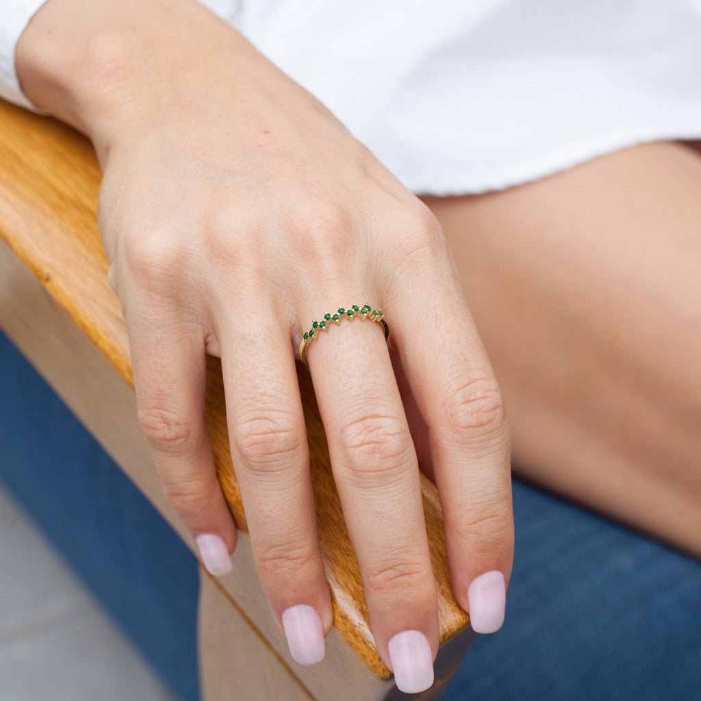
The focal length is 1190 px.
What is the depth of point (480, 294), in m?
0.34
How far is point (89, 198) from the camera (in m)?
0.31
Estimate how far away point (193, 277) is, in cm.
26.3
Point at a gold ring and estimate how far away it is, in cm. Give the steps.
Location: (337, 321)
Opposite edges: (299, 343), (380, 309)
Apparent size = √((380 - 299)² + (343 - 309)²) = 88 px
True size ≈ 1.9 cm
Distance from the camera = focal length × true size / apparent size = 1190 × 1.9 / 88 = 25.7 cm
